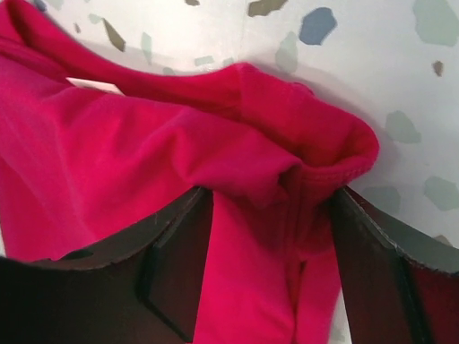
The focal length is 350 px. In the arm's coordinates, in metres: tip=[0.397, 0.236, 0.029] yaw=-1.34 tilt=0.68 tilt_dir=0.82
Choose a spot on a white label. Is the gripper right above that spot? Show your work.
White label: pixel (103, 87)
Where the gripper would land: (270, 189)
Error right in the image: about -0.084 m
Error up in the image: about 0.038 m
Image right, in the arm's axes = (cos(yaw), sin(yaw)) = (cos(-1.34), sin(-1.34)) = (0.229, -0.973)
Image up, in the arm's axes = (-sin(yaw), cos(yaw)) = (0.973, 0.229)
Move = error right * image right + error up * image up = -0.084 * (0.229, -0.973) + 0.038 * (0.973, 0.229) = (0.018, 0.090) m
Target = tip + move = (0.397, 0.236) + (0.018, 0.090) = (0.415, 0.326) m
Distance to move = sqrt(0.018^2 + 0.090^2) = 0.092 m
Lined up (within 0.02 m)? 0.092 >= 0.02, so no
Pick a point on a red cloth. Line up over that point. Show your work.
Red cloth: pixel (83, 161)
Where the gripper would land: (270, 189)
Error right in the image: about -0.073 m
Error up in the image: about 0.011 m
Image right, in the arm's axes = (cos(yaw), sin(yaw)) = (cos(-1.34), sin(-1.34)) = (0.229, -0.973)
Image up, in the arm's axes = (-sin(yaw), cos(yaw)) = (0.973, 0.229)
Move = error right * image right + error up * image up = -0.073 * (0.229, -0.973) + 0.011 * (0.973, 0.229) = (-0.006, 0.074) m
Target = tip + move = (0.397, 0.236) + (-0.006, 0.074) = (0.391, 0.310) m
Distance to move = sqrt((-0.006)^2 + 0.074^2) = 0.074 m
Already lined up (within 0.02 m)? 0.074 >= 0.02, so no
